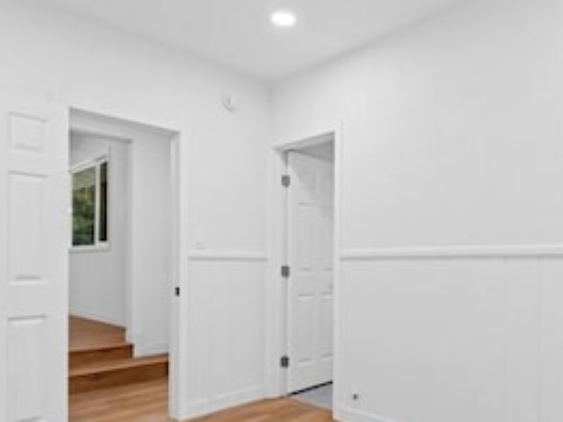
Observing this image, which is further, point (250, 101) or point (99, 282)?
point (99, 282)

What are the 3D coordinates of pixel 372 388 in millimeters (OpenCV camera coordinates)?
(620, 1183, 3311)

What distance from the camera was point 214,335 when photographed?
3876 millimetres

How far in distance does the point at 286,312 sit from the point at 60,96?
2186mm

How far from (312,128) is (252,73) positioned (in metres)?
0.68

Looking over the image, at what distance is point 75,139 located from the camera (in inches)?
285

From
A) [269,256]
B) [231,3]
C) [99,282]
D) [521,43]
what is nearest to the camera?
[521,43]

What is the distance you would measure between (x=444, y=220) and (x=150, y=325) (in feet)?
11.8

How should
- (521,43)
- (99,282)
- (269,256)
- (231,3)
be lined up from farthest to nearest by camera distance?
(99,282) > (269,256) > (231,3) > (521,43)

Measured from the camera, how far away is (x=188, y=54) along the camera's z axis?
12.9 feet

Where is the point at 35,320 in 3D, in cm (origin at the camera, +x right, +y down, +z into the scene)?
(-132, 62, 306)

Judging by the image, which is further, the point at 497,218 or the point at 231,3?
the point at 231,3

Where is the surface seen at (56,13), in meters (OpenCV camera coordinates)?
(-1.27, -1.13, 3.37)

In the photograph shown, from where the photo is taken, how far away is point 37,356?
3.04 m

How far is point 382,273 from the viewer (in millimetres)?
3334

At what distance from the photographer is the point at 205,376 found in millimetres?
3784

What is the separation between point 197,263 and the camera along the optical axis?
3.83m

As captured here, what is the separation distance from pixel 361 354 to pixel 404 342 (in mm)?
389

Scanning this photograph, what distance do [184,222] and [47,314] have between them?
3.49ft

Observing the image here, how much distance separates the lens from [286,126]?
13.8ft

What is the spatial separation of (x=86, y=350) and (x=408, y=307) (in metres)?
3.32

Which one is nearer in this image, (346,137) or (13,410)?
(13,410)

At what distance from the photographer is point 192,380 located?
12.1 ft
